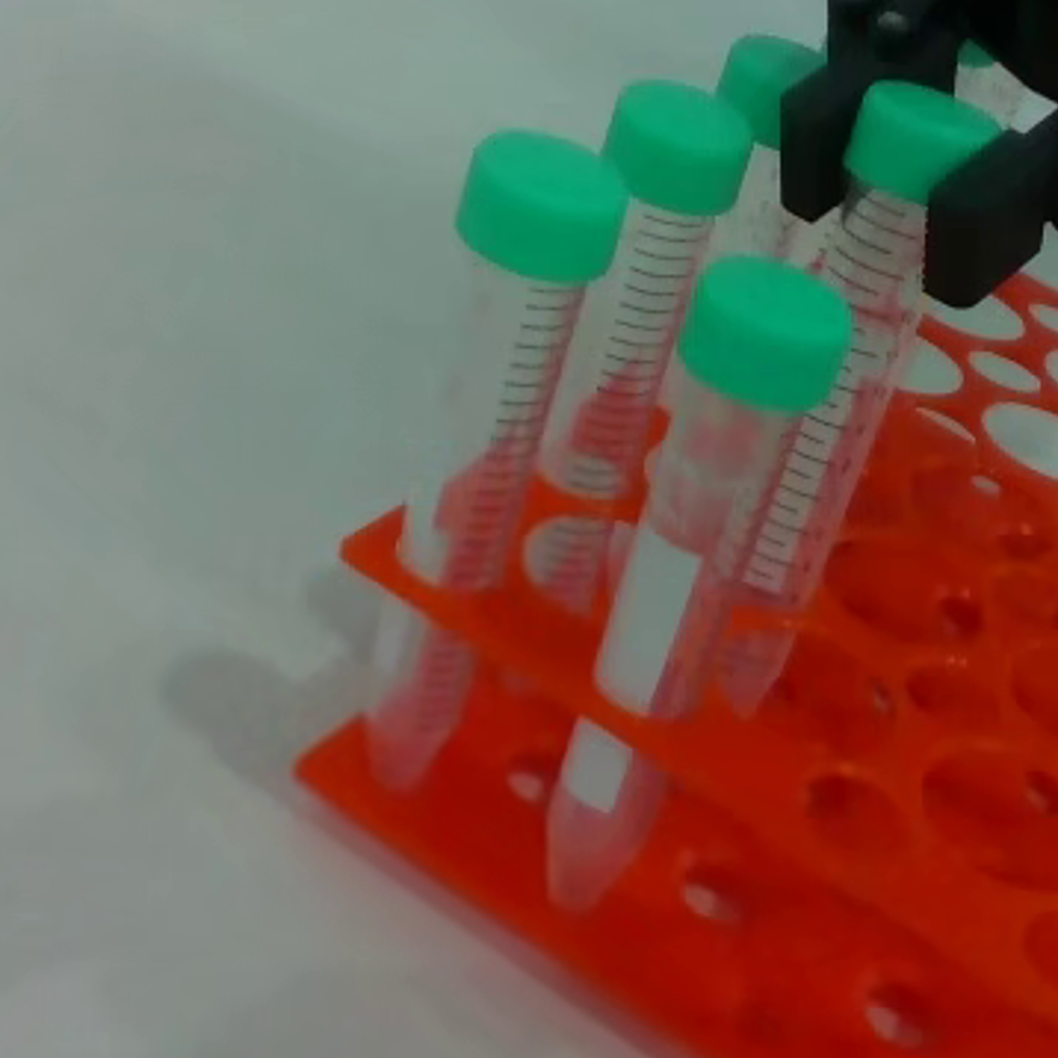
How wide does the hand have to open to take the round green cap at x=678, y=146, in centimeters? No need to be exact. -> 2
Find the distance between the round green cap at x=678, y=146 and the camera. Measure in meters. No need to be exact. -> 0.25
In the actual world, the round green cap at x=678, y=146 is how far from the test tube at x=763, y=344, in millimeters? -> 50
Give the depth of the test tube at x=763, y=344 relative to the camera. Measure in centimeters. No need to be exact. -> 21
